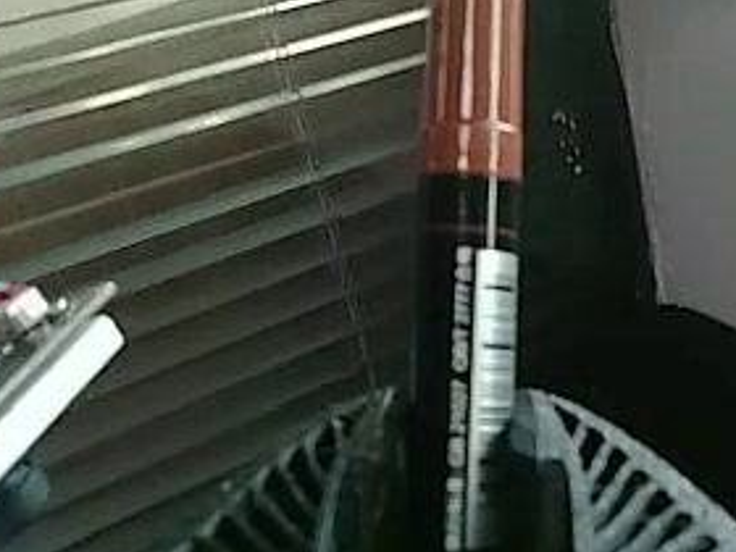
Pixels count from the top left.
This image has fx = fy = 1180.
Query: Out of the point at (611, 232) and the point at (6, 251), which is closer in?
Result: The point at (6, 251)
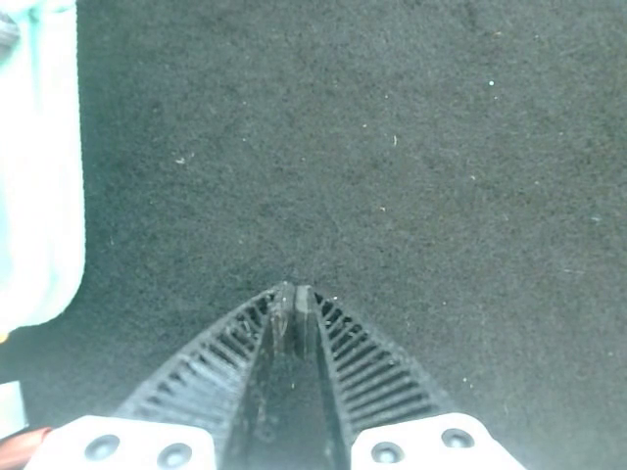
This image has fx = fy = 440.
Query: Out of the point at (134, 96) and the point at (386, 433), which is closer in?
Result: The point at (386, 433)
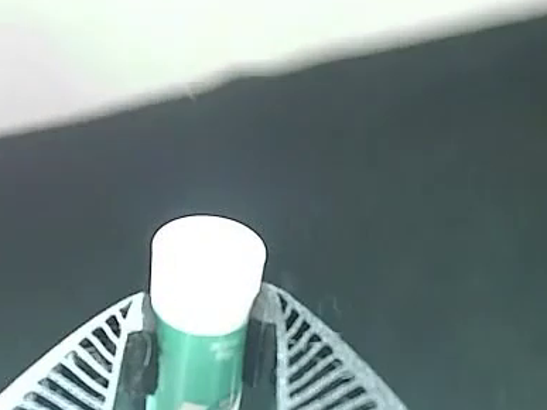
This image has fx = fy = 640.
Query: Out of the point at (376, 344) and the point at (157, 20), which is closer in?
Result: The point at (376, 344)
